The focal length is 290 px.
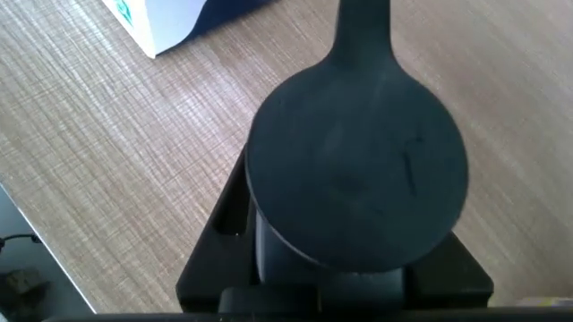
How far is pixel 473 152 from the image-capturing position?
0.21 metres

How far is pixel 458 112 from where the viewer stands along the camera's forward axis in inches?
8.64

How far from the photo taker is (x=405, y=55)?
225 mm
